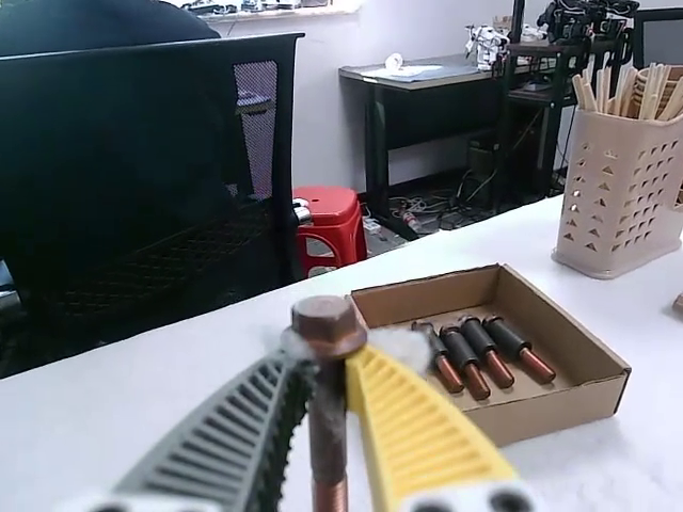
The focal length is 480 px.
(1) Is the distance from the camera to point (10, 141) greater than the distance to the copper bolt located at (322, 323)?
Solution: Yes
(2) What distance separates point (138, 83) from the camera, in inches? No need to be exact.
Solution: Approx. 26 inches
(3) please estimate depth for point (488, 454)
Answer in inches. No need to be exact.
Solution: Approx. 3 inches
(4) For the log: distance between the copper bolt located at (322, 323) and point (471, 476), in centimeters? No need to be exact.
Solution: Approx. 5 centimeters
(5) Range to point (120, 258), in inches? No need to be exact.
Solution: Approx. 29 inches
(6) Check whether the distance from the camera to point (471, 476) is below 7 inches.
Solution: Yes
